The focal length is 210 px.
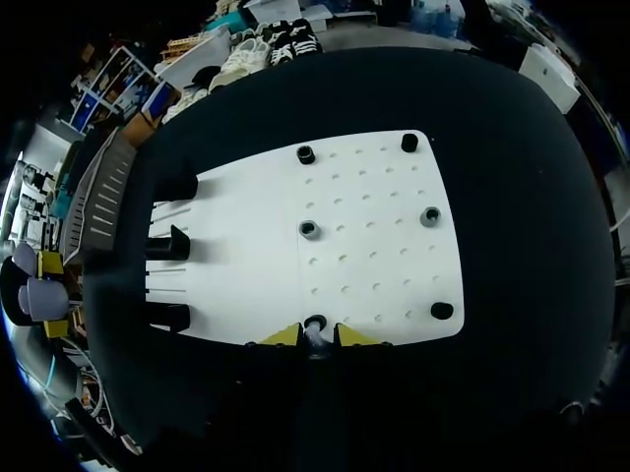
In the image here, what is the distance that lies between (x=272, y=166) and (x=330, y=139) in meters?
0.053

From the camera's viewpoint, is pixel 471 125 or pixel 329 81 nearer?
pixel 471 125

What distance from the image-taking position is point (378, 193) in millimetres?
136

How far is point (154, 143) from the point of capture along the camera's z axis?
253 millimetres

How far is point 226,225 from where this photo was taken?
0.520 ft

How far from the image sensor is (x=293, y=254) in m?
0.141

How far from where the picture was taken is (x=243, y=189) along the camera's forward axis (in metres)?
0.162

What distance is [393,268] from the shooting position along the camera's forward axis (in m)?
0.125

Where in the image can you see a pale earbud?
[315, 336]

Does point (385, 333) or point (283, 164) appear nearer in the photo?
point (385, 333)

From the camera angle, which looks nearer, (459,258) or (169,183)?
(459,258)

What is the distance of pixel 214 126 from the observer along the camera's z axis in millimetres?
208

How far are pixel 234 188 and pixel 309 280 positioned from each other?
10.3cm

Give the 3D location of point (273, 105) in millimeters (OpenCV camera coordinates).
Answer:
(-52, -158, 190)

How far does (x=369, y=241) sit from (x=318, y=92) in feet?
0.570

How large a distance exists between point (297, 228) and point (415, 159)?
0.338ft

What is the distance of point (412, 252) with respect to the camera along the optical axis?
0.124 metres

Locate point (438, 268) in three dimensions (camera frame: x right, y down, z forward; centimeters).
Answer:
(7.7, 1.4, 11.8)
